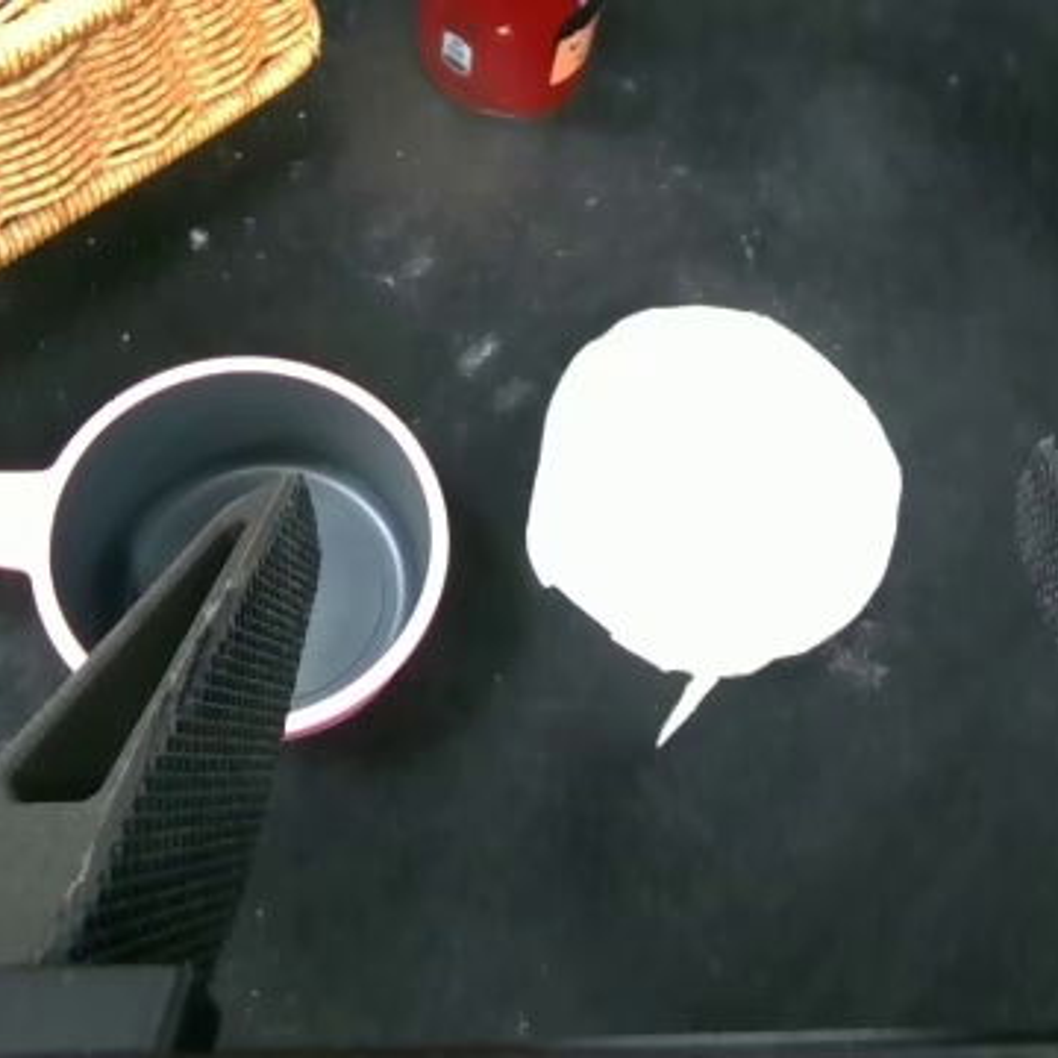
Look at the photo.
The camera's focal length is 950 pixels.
Question: Is a right pan the correct fix for the round white ridged disc being off-centre?
Answer: Yes.

Question: Suppose another picture is butted against this photo's left edge. Is the round white ridged disc nearer that shared border than the opposite edge?
Answer: No.

